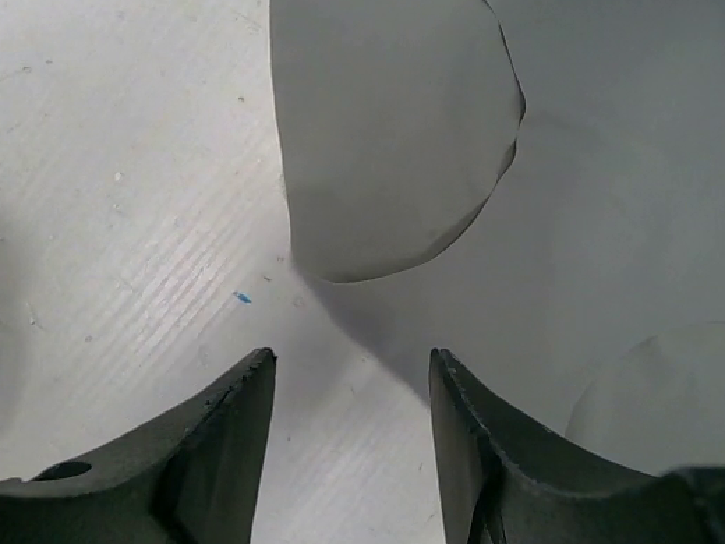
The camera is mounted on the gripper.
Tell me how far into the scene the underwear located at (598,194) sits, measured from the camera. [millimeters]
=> ~195 mm
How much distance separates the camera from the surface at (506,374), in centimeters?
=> ~20.1 cm
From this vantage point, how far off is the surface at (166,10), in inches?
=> ~6.9 in
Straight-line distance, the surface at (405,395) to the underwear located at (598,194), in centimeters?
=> ~10.2 cm
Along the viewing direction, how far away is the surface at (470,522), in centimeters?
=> ~8.9 cm
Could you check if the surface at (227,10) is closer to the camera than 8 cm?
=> nope
